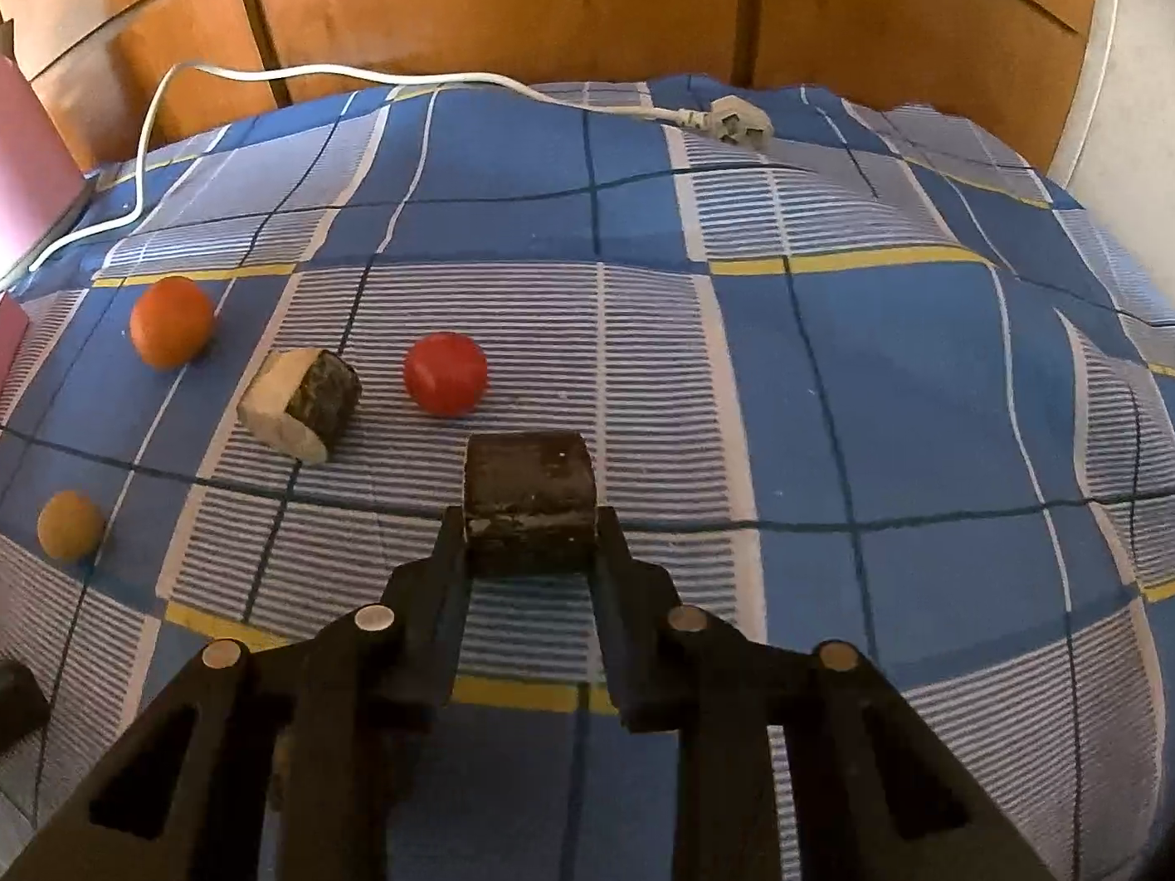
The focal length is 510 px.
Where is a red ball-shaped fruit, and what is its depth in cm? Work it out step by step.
Pixel: (446, 369)
Opposite edges: (403, 374), (487, 374)
Size in the image = 487 - 403 = 84 px
Actual size: about 2.4 cm
Distance = focal length * actual size / size in the image = 510 * 2.4 / 84 = 14.6 cm
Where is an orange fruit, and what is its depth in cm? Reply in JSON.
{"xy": [173, 317], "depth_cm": 16.2}
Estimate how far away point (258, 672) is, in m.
0.064
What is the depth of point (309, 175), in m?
0.263
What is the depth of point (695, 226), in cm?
19.5
